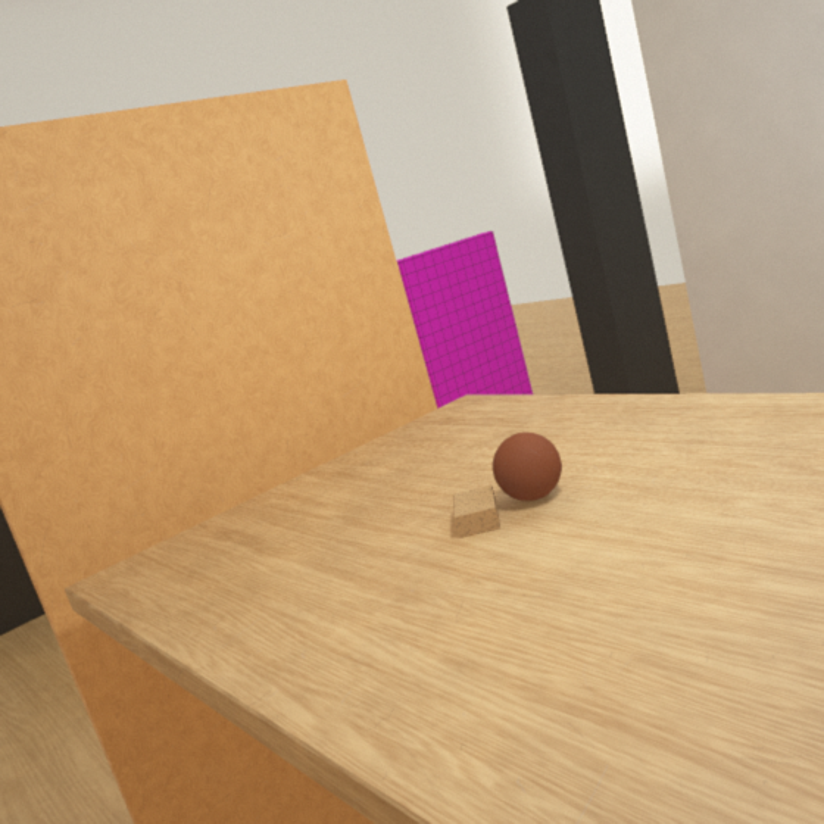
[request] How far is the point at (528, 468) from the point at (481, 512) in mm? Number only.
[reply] 61
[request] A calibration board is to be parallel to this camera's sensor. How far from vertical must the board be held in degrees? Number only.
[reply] 13
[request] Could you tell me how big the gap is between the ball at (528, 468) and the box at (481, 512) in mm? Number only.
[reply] 6
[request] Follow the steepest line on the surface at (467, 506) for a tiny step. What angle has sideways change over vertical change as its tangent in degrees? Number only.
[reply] 88
